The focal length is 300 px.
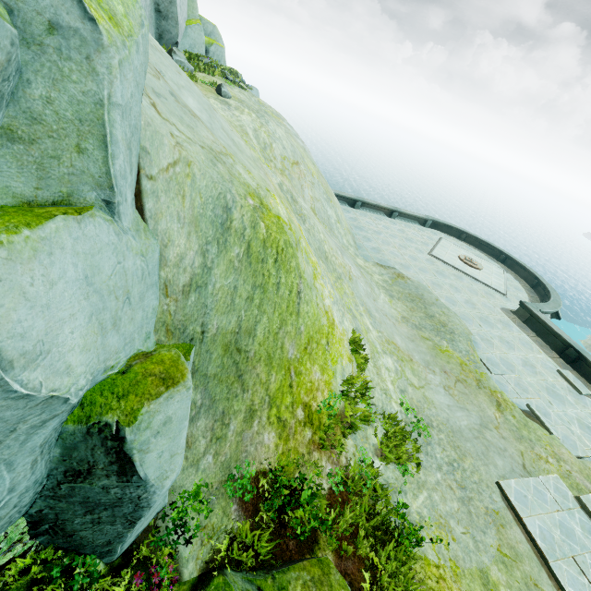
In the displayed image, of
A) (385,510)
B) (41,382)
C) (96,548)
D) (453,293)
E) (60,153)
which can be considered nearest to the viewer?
(41,382)

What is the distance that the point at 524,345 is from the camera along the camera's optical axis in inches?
603

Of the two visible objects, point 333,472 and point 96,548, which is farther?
point 333,472

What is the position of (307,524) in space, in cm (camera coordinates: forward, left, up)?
(485, -20, -375)

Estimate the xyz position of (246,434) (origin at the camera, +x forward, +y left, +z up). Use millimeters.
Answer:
(4914, 822, -2311)

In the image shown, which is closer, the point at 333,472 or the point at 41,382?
the point at 41,382

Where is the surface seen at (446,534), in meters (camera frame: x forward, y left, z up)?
(6.14, -3.14, -4.96)

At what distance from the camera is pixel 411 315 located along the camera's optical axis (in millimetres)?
13078

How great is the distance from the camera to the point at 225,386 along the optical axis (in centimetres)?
475

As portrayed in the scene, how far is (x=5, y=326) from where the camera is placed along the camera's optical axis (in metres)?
1.67

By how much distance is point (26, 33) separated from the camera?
2.02m

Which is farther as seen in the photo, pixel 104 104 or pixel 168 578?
pixel 168 578

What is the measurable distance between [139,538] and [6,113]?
206 inches

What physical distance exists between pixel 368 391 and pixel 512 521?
4.58 meters

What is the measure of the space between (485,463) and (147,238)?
9800 mm

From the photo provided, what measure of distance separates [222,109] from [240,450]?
11.8 metres

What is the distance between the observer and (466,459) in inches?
312

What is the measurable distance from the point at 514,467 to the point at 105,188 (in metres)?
11.2

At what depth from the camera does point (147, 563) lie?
407cm

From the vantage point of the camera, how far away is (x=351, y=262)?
12055 millimetres

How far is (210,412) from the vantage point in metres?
4.71

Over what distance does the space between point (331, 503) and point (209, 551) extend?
7.34 ft

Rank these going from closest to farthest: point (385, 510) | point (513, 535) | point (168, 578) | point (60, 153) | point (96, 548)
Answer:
point (60, 153) < point (96, 548) < point (168, 578) < point (385, 510) < point (513, 535)
